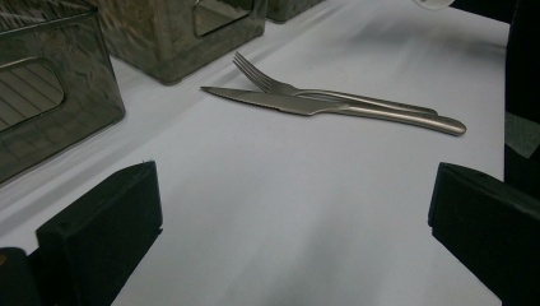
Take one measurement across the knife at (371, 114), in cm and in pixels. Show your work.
Real size ≈ 22.1 cm
Opposite edges: (208, 92), (465, 127)
Size in pixels = √((465 - 208)² + (127 - 92)²) = 259 px
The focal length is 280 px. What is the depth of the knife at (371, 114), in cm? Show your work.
Depth = focal length × real size / size in pixels = 280 × 22.1 / 259 = 23.9 cm
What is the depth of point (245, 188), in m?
0.178
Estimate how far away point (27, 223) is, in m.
0.147
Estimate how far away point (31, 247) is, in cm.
13.6
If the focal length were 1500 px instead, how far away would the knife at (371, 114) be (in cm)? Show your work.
Depth = focal length × real size / size in pixels = 1500 × 22.1 / 259 = 128.0 cm
